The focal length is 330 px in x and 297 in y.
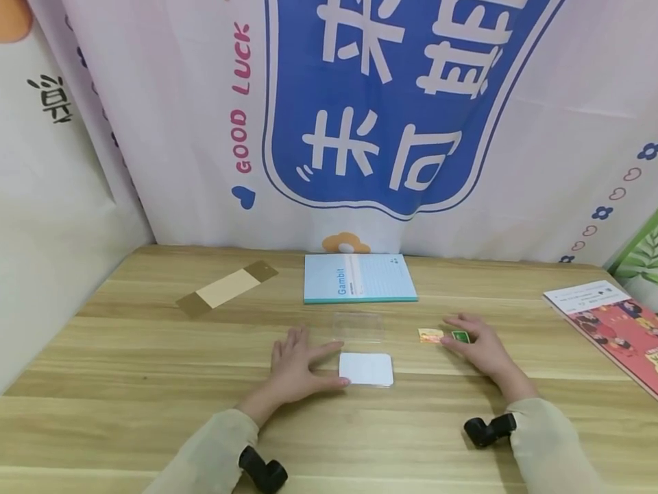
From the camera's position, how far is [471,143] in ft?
1.81

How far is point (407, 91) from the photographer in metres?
0.45

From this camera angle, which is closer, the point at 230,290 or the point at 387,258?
the point at 230,290

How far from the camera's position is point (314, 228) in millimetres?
663

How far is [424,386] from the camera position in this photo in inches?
18.06

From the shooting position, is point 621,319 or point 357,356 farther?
point 621,319

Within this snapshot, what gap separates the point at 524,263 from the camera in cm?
70.4

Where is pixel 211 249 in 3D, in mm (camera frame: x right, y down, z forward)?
(-243, 7, 704)

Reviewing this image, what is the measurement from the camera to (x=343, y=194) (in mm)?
607

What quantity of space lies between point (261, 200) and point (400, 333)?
1.205 ft

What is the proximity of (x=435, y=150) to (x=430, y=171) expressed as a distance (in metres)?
0.04

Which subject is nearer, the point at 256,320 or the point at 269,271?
the point at 256,320

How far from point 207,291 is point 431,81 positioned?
1.700 ft

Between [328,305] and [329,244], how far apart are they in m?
0.17

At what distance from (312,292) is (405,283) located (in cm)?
18.0

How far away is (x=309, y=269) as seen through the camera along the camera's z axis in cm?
65.7

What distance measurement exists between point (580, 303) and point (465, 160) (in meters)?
0.37

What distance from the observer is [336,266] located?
0.66 m

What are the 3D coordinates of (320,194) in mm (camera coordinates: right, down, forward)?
(-15, -106, 604)

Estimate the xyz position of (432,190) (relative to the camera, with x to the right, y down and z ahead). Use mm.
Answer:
(193, -117, 607)

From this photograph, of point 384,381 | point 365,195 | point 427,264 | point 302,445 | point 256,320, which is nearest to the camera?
point 302,445

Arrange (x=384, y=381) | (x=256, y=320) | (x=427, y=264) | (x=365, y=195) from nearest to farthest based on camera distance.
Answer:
(x=384, y=381), (x=256, y=320), (x=365, y=195), (x=427, y=264)

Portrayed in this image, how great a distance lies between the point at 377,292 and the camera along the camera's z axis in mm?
608
